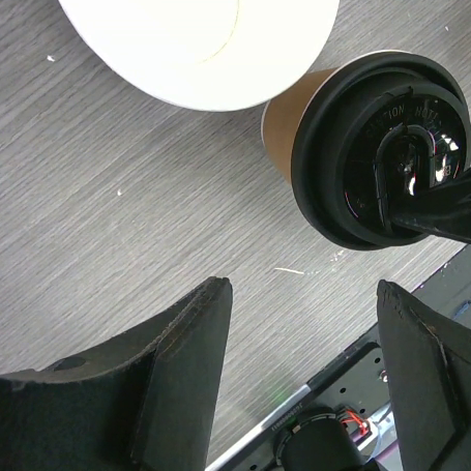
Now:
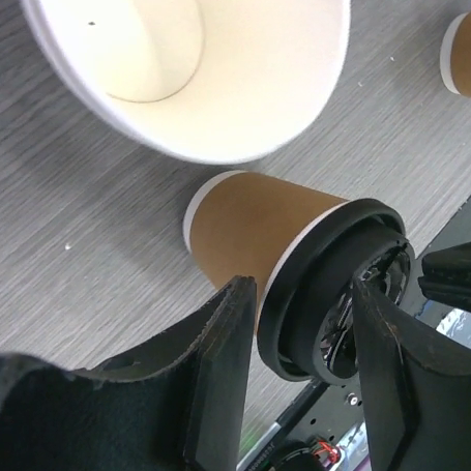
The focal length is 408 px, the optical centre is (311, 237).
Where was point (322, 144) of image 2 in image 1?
hidden
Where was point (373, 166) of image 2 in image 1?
hidden
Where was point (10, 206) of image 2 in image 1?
[74, 153]
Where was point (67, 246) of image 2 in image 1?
[119, 192]
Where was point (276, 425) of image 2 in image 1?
[306, 387]
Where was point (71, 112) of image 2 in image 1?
hidden
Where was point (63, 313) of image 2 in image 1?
[114, 250]
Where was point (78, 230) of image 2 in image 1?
[128, 179]
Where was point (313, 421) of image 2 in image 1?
[342, 390]
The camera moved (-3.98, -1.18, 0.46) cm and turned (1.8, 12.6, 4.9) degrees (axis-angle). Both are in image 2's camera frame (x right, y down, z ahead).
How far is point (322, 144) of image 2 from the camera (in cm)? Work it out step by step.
Same point in image 1: hidden, so can't triangulate
Depth ~ 27.4 cm
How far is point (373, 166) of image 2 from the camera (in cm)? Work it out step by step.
Same point in image 1: hidden, so can't triangulate
Depth ~ 31.0 cm
